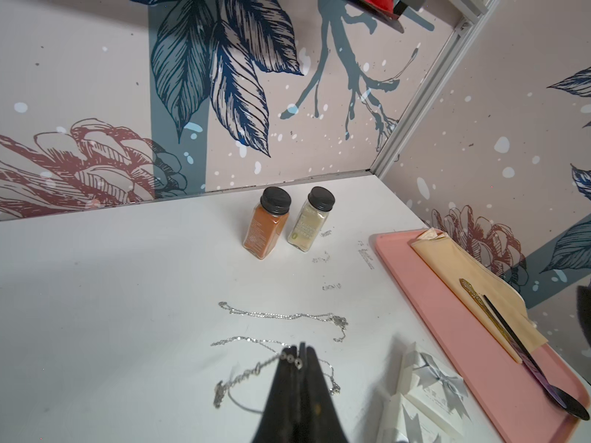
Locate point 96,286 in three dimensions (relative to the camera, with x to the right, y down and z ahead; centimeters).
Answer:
(-23.2, 7.1, 29.3)

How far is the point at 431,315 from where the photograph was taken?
45.0cm

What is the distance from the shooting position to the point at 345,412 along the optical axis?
299 mm

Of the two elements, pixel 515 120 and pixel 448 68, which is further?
pixel 448 68

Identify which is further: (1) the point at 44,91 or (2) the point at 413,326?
(2) the point at 413,326

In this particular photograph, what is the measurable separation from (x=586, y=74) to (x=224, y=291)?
0.74m

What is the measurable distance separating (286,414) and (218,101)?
419 millimetres

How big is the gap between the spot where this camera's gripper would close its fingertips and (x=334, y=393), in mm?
261

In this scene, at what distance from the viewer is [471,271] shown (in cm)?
57.3

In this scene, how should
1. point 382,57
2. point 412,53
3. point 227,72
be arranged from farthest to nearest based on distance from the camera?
point 412,53, point 382,57, point 227,72

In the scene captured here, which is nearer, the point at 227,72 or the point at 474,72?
the point at 227,72

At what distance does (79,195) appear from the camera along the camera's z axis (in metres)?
0.36

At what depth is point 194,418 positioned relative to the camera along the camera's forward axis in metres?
0.25

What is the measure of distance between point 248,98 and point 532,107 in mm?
595

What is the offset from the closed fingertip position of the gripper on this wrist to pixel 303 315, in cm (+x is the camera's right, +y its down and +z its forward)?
(1.1, 7.9, 26.8)

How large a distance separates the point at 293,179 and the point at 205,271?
1.128 feet

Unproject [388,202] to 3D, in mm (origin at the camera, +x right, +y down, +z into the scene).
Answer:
(258, -49, 686)

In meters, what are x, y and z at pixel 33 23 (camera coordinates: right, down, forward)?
(-0.255, -0.181, 0.238)

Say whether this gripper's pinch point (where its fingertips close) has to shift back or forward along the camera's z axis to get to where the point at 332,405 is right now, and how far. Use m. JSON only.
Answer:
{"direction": "back", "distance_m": 0.028}

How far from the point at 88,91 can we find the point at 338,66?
0.41 meters

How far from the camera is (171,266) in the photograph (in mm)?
343

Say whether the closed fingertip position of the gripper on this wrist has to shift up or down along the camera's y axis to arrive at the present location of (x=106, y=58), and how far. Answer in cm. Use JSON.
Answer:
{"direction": "up", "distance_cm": 22.6}

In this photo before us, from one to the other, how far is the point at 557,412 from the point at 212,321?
0.56m

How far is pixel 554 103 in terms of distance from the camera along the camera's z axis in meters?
0.50

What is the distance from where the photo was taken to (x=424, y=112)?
68.7cm

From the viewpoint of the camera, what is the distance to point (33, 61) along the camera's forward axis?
25.5cm

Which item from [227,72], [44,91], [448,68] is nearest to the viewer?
[44,91]
